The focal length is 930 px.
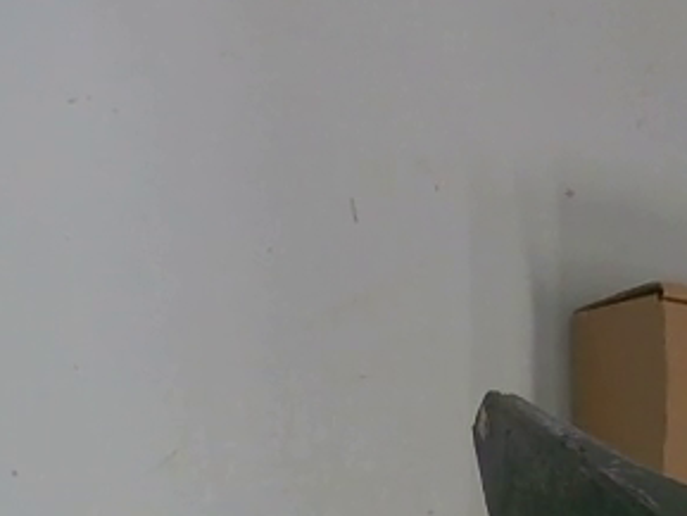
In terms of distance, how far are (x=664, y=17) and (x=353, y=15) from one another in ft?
0.54

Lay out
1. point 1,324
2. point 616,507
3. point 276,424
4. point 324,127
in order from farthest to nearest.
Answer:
1. point 324,127
2. point 276,424
3. point 1,324
4. point 616,507

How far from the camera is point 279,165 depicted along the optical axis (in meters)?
0.36

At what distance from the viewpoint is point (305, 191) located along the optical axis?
0.36 metres

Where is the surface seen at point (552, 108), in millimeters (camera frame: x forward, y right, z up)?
(424, 91, 65)

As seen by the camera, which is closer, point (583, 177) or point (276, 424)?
point (276, 424)

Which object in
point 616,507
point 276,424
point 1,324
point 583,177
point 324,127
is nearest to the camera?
point 616,507

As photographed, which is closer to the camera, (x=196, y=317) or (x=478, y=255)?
(x=196, y=317)

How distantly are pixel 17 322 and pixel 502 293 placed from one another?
196mm

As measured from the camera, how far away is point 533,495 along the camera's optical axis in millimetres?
127

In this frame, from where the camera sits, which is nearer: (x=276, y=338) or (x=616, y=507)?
(x=616, y=507)

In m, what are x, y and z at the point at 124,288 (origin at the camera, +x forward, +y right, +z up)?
(0.323, -0.079, -0.012)

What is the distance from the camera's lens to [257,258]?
348 mm

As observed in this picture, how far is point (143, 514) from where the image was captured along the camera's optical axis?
0.30m

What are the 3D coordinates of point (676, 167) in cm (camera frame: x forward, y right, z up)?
(44.4, 14.9, 4.0)

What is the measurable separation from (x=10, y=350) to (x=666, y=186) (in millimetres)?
298

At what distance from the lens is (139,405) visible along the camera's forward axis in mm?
315

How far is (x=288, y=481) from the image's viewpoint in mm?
332

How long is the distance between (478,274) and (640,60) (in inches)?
5.61

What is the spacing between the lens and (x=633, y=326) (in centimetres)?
36.2

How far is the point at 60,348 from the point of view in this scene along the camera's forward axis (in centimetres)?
30.8

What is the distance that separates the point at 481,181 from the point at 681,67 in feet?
0.43

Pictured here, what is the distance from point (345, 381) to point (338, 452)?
0.03m
